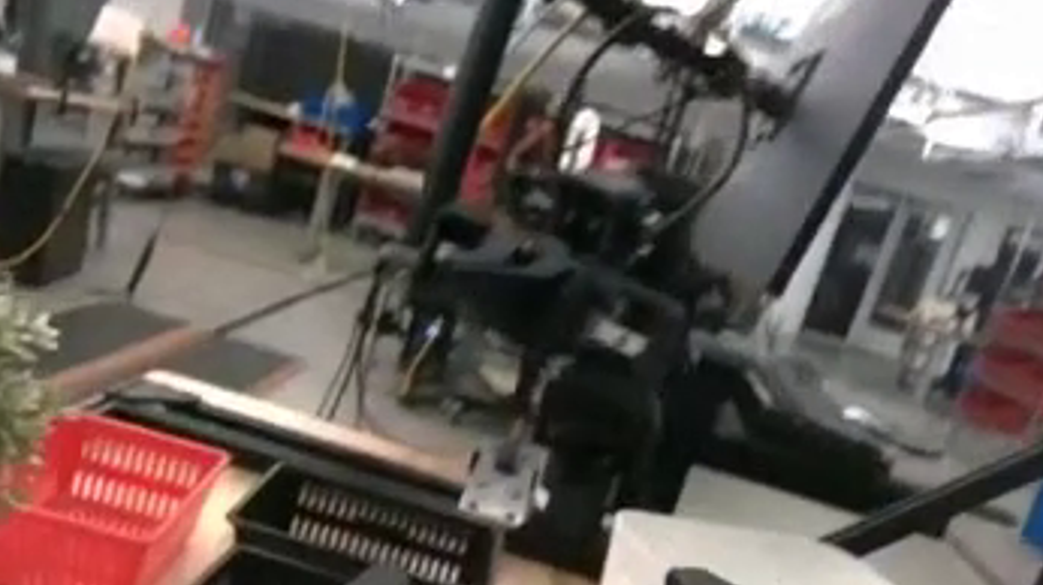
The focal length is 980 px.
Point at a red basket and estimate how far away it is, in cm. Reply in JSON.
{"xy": [70, 550], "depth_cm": 46.2}
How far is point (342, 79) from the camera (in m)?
4.007
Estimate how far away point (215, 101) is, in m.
4.125
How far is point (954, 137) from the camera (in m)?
3.372
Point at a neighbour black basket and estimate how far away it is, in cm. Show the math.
Location: (426, 544)
Endpoints: (248, 497), (492, 574)
Span in pixels = sqrt((492 - 248)^2 + (574 - 497)^2) = 256 px
True span ≈ 14.7 cm
Distance = focal length * true span / span in pixels = 980 * 14.7 / 256 = 56.3 cm
